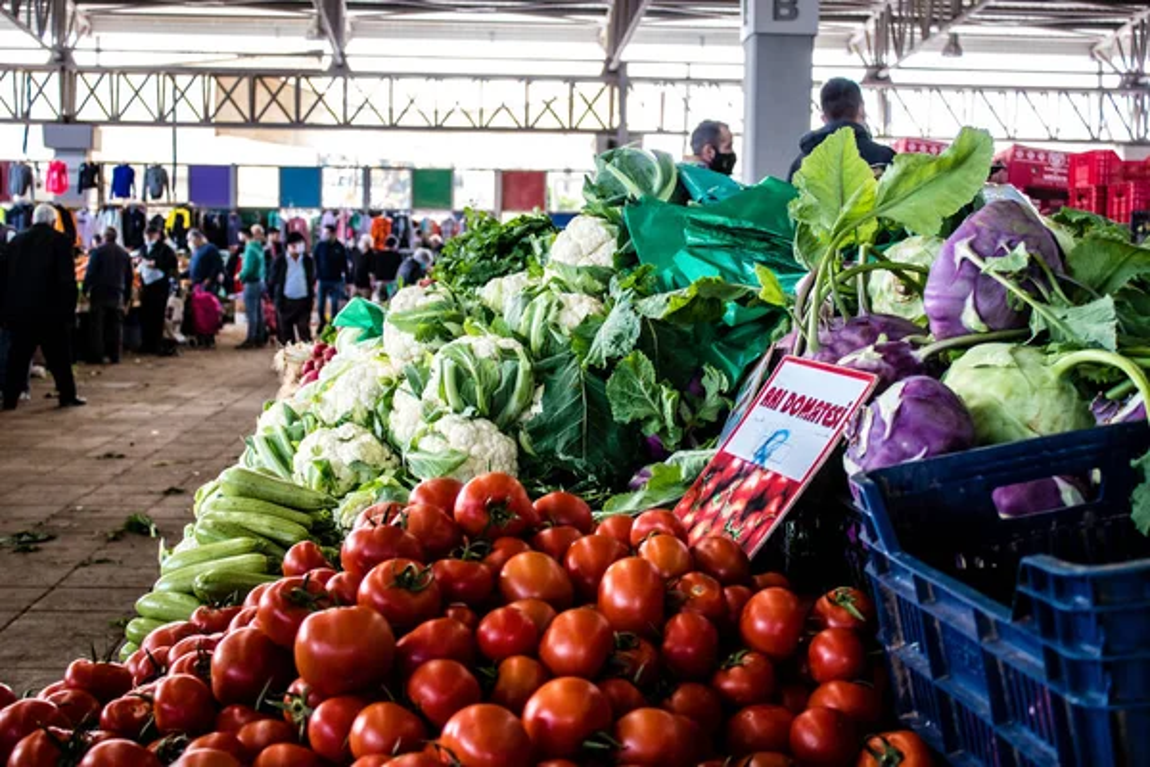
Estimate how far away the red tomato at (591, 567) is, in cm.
179.6
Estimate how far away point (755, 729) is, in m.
1.570
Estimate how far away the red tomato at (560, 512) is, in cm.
202.0
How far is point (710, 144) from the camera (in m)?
6.078
